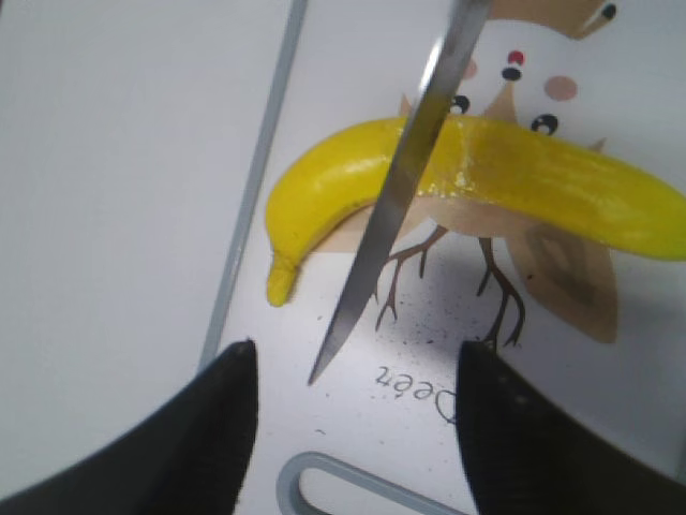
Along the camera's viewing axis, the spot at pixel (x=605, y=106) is 0.224 m out.
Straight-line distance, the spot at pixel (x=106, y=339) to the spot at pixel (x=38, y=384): 0.053 m.
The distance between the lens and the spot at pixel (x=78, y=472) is 0.069 m.
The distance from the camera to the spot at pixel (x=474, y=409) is 0.105 m.
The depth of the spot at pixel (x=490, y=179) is 0.204 m.
